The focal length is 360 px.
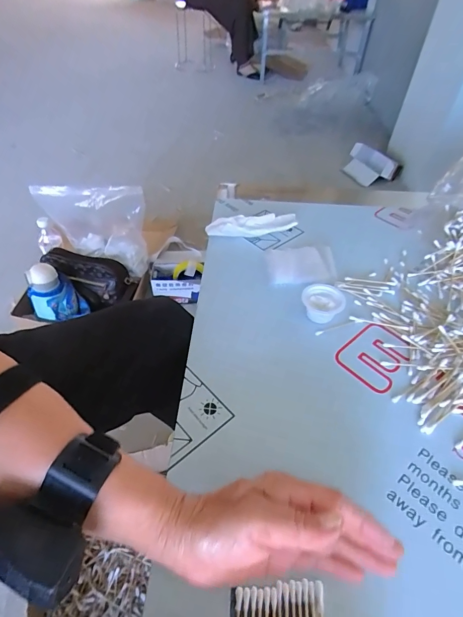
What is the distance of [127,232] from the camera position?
1.01m

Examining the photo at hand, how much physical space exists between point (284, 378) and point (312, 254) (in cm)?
20.0

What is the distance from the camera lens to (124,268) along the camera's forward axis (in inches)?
39.75

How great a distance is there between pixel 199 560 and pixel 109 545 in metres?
0.47

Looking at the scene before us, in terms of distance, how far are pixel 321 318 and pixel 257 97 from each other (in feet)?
8.47

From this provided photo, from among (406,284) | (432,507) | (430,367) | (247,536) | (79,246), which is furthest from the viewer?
(79,246)

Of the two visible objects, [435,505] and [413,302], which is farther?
[413,302]

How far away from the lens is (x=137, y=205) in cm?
91.6

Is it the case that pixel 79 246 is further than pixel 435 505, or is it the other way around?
pixel 79 246

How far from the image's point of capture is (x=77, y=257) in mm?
992

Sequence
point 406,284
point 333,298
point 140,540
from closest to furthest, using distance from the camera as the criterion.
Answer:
point 140,540
point 333,298
point 406,284

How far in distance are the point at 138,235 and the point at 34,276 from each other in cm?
28.7

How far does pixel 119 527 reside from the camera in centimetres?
23.6

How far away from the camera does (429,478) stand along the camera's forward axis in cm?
33.3

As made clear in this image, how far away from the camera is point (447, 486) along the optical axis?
328 mm

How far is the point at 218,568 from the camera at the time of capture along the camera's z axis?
0.725 ft

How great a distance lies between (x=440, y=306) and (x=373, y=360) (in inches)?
5.41

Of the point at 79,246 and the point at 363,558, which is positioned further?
the point at 79,246

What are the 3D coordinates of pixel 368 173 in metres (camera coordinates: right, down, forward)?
(0.641, -0.634, 1.672)

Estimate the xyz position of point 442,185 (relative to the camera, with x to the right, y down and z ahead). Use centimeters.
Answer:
(30.2, -17.7, 51.2)

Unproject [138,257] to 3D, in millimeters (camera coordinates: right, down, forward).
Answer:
(-276, -149, 1053)

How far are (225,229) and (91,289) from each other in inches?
22.83

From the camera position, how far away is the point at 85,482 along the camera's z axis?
228mm
